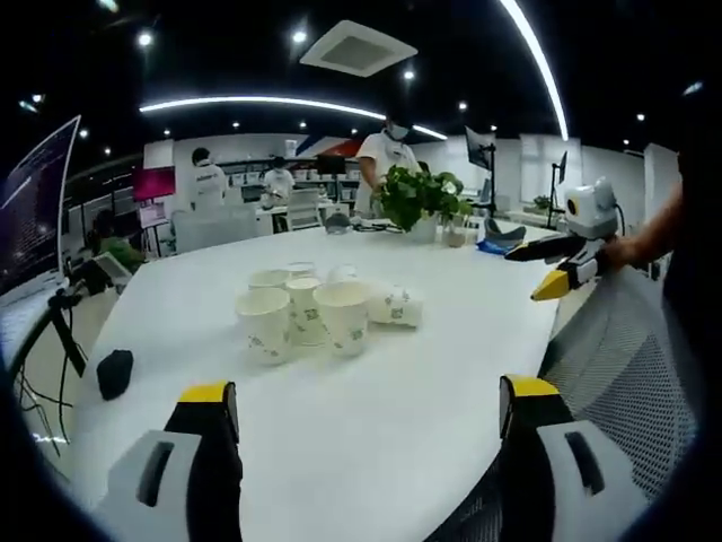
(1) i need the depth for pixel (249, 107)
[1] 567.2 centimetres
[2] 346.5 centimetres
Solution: 2
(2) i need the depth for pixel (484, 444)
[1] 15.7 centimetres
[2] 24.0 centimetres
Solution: 1
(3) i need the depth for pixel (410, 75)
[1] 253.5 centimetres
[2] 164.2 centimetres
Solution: 1
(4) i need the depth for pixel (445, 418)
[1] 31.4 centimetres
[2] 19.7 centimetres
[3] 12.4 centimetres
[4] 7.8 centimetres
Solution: 2
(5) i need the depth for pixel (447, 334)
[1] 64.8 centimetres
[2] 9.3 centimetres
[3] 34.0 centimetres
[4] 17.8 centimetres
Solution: 3
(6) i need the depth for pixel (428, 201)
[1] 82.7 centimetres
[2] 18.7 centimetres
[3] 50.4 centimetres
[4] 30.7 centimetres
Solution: 1
